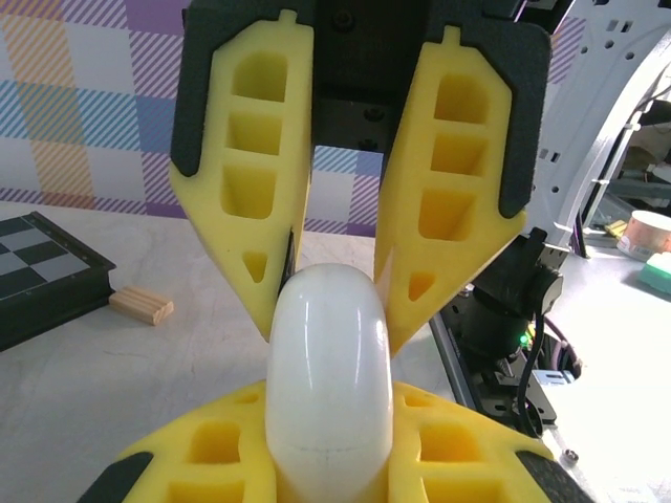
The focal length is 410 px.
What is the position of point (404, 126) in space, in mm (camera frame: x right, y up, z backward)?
(16, 27, -88)

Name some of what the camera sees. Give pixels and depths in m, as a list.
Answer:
- white charging case [327,347]: 0.061 m

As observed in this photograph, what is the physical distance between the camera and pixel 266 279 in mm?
80

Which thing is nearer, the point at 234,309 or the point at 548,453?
the point at 548,453

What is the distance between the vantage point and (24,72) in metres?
0.607

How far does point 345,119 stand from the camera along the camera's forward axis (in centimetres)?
13.2

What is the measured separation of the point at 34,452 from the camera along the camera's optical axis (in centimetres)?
29.3

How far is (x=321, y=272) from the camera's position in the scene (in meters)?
0.073

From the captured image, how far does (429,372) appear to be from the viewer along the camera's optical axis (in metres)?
0.410

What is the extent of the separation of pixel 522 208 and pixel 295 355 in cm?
5.3

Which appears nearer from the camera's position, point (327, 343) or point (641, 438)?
point (327, 343)

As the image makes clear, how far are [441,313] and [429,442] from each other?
1.434ft

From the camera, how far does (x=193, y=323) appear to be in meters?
0.432

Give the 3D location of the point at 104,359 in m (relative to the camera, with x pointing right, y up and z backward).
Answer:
(-0.207, -0.098, -0.375)

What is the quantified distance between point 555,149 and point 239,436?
359mm

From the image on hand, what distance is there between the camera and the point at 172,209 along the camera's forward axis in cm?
71.5

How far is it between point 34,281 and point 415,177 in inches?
17.30

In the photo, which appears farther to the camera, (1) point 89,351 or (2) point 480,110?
(1) point 89,351
